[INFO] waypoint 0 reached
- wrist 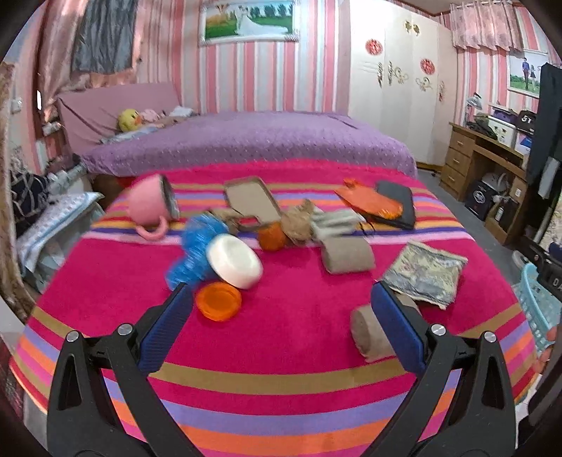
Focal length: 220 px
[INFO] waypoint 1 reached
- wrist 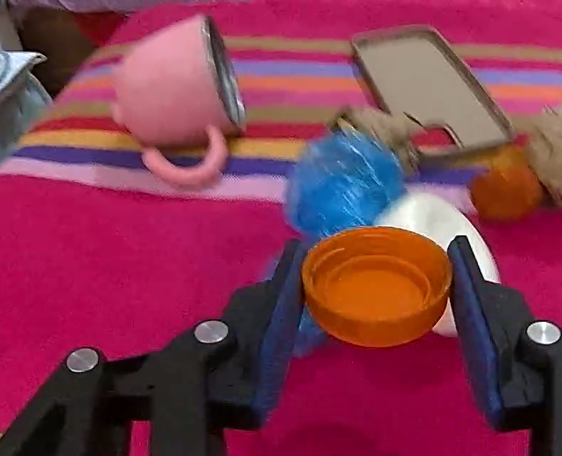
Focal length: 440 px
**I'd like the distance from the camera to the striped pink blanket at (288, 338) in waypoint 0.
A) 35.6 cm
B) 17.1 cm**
B

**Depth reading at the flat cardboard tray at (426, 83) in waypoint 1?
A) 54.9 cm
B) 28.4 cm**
B

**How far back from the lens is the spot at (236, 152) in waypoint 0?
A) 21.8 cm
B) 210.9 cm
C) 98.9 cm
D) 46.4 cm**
C

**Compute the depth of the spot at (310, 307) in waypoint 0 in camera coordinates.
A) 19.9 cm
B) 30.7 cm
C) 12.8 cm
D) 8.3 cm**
A

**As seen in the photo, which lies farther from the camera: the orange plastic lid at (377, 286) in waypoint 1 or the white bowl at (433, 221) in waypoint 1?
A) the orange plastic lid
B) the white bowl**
B

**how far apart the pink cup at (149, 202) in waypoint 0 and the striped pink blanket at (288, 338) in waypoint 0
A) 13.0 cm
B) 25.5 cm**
B

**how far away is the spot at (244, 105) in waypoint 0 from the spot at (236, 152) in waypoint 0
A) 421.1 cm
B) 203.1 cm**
B

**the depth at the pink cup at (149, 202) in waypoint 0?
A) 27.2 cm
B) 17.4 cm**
A

